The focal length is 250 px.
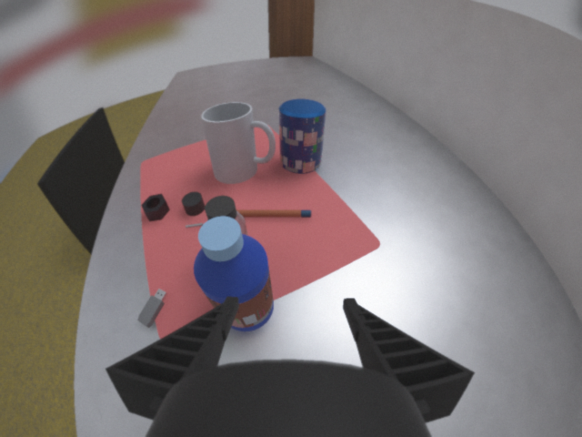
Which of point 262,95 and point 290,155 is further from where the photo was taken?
point 262,95

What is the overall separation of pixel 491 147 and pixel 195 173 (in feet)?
1.95

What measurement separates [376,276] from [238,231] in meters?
0.19

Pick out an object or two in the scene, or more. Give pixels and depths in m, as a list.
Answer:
- pen (275, 213): 0.337 m
- can (301, 135): 0.352 m
- mug (234, 141): 0.338 m
- bottle (235, 272): 0.167 m
- USB stick (152, 309): 0.236 m
- cylinder (193, 203): 0.333 m

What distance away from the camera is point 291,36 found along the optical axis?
1.15 meters

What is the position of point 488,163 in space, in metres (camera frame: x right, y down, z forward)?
(0.420, -0.117, 0.394)

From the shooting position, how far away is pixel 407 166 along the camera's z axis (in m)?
0.44

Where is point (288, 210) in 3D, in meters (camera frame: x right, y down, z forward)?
(-0.003, -0.011, 0.339)

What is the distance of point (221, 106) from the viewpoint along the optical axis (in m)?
0.36

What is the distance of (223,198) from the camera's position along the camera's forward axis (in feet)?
0.77

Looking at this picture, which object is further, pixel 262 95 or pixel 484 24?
pixel 262 95

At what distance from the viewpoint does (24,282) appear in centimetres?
107.9

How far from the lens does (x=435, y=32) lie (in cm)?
40.6

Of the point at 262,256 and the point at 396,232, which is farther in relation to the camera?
the point at 396,232

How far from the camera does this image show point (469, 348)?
0.21 meters

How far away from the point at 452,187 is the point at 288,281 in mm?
363

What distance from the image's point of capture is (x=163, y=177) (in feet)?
1.34

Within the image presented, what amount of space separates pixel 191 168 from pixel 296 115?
0.22 m
